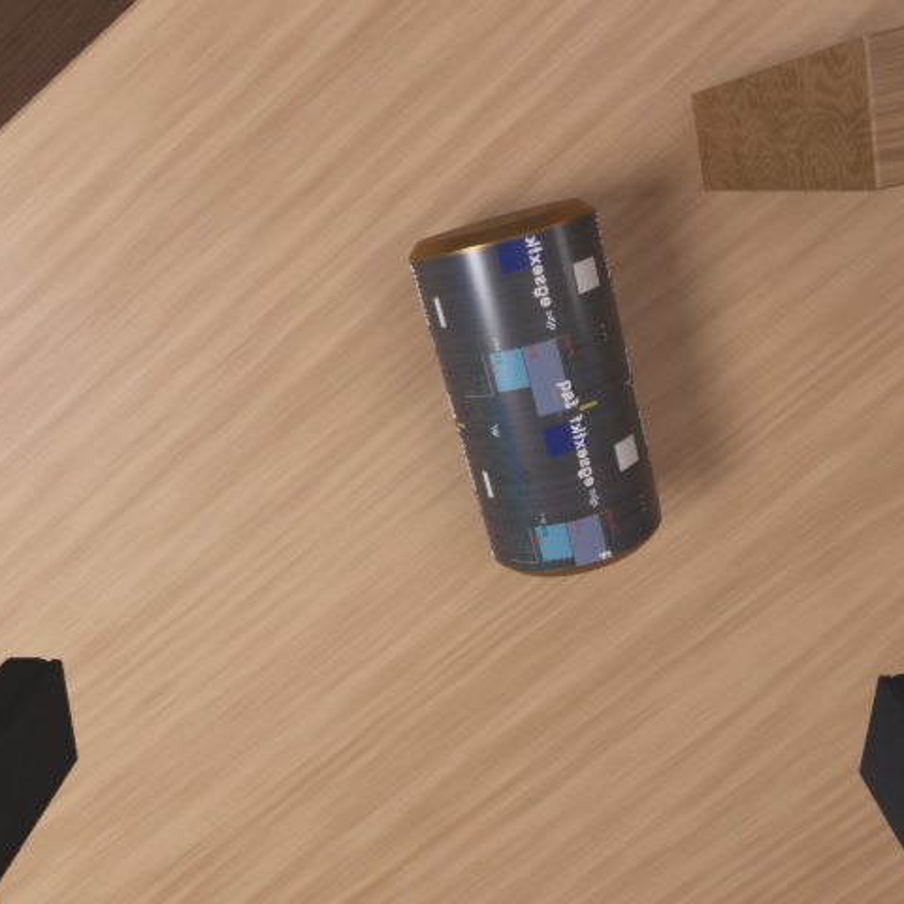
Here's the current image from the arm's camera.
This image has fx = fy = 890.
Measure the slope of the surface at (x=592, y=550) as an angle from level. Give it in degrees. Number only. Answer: 2
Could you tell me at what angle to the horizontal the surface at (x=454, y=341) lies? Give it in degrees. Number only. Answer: 51
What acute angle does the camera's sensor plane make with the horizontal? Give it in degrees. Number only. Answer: 17
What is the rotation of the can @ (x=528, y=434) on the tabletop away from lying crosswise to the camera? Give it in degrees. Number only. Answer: 75
